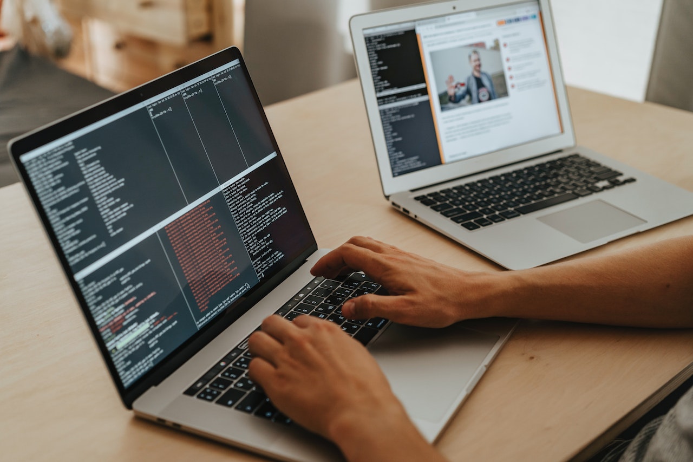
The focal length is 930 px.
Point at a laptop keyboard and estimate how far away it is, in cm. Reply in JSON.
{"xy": [522, 192], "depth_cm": 110.9}
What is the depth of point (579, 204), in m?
1.088
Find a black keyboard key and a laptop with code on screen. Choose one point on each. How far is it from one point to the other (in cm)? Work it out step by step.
Black keyboard key: pixel (546, 203), depth: about 108.3 cm
Laptop with code on screen: pixel (213, 259), depth: about 83.8 cm
Gap across the image: about 35.7 cm
Depth gap = 108.3 - 83.8 = 24.5 cm
Total distance = sqrt(gap across the image^2 + depth gap^2) = sqrt(35.7^2 + 24.5^2) = 43.3 cm
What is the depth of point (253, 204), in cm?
89.3
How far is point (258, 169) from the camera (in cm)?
91.0
